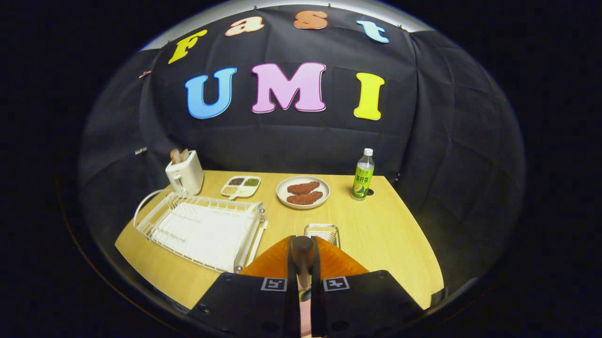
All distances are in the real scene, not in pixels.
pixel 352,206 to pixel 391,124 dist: 23.0 inches
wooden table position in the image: 385,230
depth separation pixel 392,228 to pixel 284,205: 4.5 inches
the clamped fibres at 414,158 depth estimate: no clamped fibres in view
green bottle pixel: 363,176
